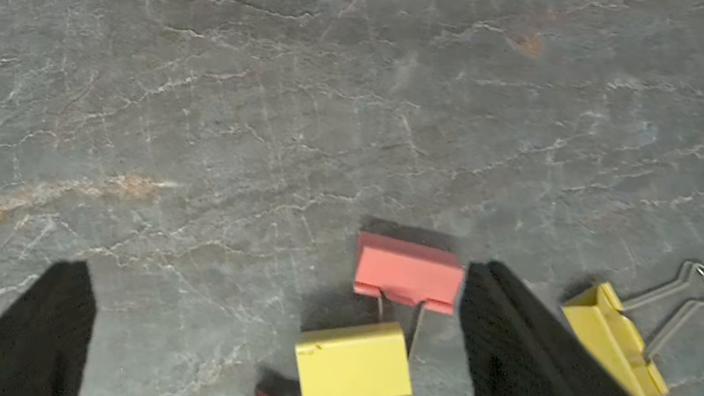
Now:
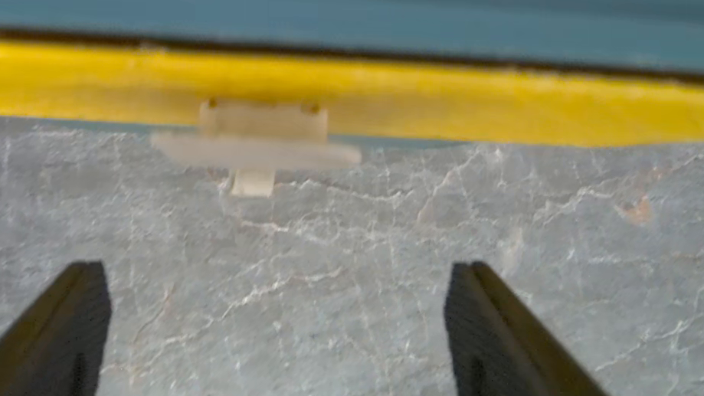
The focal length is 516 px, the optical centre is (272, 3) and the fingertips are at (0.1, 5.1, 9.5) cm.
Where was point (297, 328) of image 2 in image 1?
[204, 115]
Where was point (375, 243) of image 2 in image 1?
[281, 53]
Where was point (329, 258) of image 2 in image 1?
[238, 62]
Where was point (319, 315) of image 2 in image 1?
[224, 106]
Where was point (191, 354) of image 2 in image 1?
[109, 127]
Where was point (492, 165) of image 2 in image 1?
out of view
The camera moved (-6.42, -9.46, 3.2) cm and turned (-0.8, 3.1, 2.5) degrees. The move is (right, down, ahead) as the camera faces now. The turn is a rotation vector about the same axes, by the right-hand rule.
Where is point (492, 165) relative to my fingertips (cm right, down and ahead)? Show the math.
Same point in image 1: out of view, so can't triangulate
Depth by eye ≈ 28.7 cm
Right of the camera ≈ 12.3 cm
Down from the camera ≈ 8.4 cm
From the fingertips = (right, down, depth) - fingertips = (12.3, 8.4, 28.7) - (0.1, 5.1, 9.5) = (12.2, 3.3, 19.2) cm
Between the fingers? no
